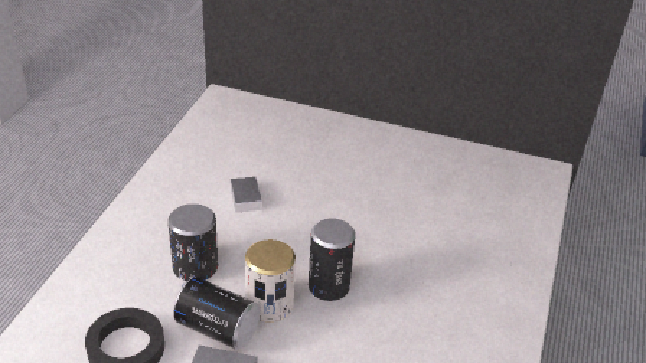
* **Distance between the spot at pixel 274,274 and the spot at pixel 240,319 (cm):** 8.0 cm
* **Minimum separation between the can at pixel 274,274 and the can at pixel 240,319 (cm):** 0.7 cm
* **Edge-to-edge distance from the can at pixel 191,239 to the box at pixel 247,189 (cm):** 11.2 cm
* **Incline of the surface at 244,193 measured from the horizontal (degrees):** 0°
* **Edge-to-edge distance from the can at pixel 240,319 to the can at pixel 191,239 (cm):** 3.7 cm
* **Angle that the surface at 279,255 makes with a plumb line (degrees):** 90°
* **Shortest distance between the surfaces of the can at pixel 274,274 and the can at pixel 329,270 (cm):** 3.2 cm
